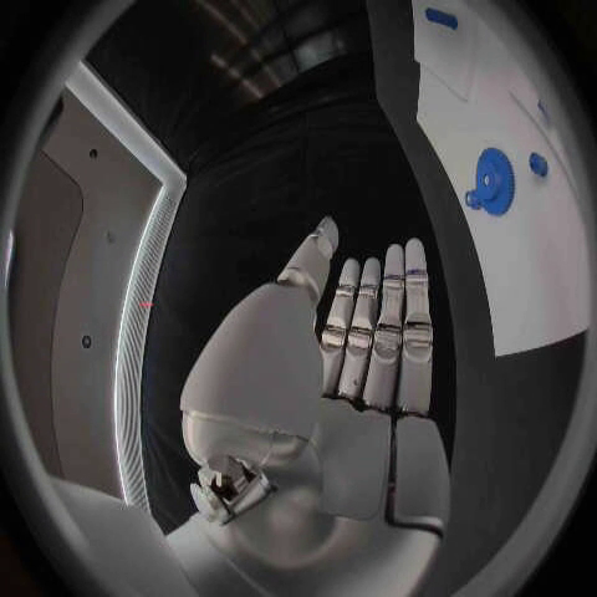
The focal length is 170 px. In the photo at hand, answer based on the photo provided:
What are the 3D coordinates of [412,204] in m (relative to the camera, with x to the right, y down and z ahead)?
(0.506, -0.341, 0.622)

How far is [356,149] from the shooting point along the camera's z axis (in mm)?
770

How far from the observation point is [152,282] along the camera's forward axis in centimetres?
122.5

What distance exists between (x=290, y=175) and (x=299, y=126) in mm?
407

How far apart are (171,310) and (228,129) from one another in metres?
1.321

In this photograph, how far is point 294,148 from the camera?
0.933 metres

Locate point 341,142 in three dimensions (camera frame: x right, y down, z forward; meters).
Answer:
(0.241, -0.729, 0.813)

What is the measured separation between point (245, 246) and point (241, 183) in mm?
441

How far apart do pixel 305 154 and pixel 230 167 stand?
26.04 inches

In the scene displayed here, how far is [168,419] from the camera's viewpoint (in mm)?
949

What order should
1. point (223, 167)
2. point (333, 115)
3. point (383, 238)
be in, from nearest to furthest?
point (383, 238) < point (333, 115) < point (223, 167)

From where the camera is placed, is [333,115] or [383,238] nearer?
[383,238]

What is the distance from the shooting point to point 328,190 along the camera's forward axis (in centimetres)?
78.6

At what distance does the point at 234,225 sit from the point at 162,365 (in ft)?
3.461

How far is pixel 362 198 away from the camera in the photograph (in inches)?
28.15

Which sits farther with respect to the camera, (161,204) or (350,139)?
(161,204)

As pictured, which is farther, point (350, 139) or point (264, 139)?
point (264, 139)

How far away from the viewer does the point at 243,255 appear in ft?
2.987

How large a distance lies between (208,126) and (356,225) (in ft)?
4.888

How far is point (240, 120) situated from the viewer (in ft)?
3.529

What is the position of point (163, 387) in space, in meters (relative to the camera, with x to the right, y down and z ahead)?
(-1.075, 0.559, 1.017)

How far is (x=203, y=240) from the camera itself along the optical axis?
109.1 cm

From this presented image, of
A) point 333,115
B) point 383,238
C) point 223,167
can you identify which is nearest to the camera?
point 383,238
